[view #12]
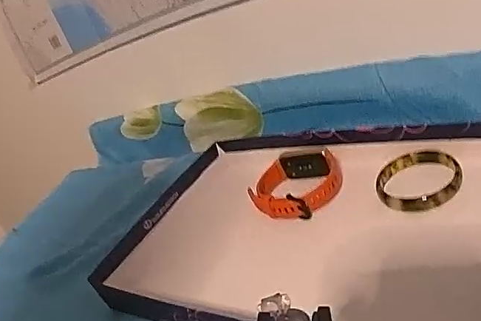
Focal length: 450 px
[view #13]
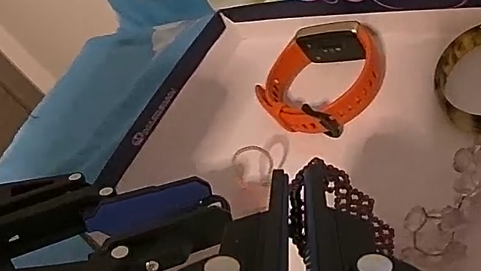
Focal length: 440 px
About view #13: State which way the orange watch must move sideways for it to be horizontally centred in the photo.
left

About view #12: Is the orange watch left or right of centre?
right

